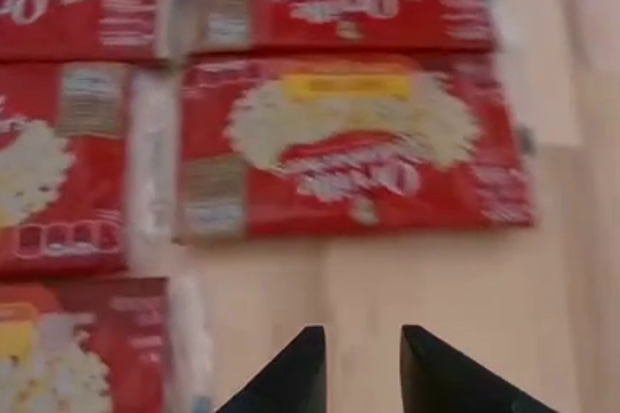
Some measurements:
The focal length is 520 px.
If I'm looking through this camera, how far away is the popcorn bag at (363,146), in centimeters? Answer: Close to 24.2 cm.
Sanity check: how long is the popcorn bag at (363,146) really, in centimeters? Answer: Somewhere around 15.9 cm.
